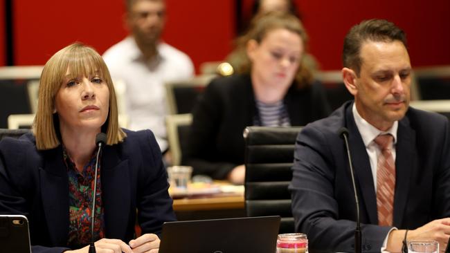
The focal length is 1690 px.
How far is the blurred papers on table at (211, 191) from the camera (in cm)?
865.6
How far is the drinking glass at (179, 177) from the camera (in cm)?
893.7
